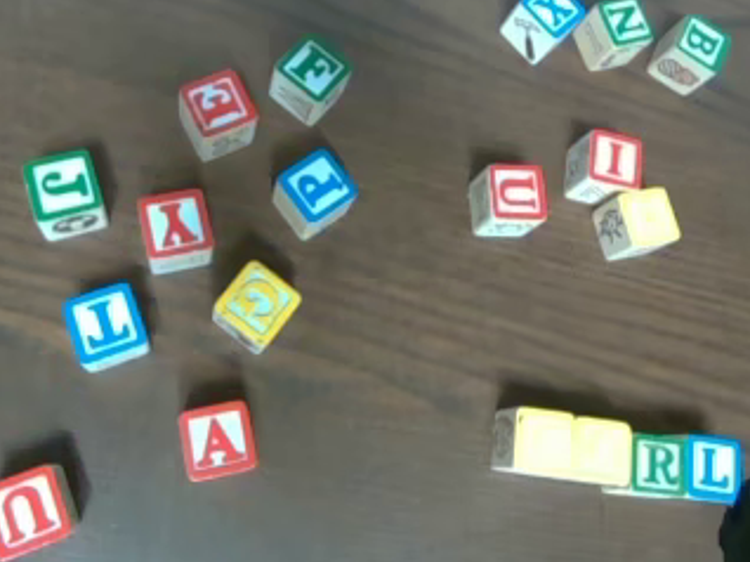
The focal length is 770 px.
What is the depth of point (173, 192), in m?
0.358
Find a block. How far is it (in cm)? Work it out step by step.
Pixel: (64, 190)
Edge pixels: (32, 203), (98, 185)
Span in pixels = √((98 − 32)² + (203 − 185)²) = 68 px
True span ≈ 3.0 cm
Distance = focal length × true span ÷ span in pixels = 770 × 3.0 ÷ 68 = 34.0 cm
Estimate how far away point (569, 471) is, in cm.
36.4
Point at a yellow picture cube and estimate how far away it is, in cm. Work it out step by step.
Pixel: (635, 216)
Edge pixels: (597, 235), (671, 211)
Span in pixels = √((671 − 597)² + (235 − 211)²) = 78 px
True span ≈ 4.0 cm
Distance = focal length × true span ÷ span in pixels = 770 × 4.0 ÷ 78 = 39.5 cm
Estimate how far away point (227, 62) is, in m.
0.415
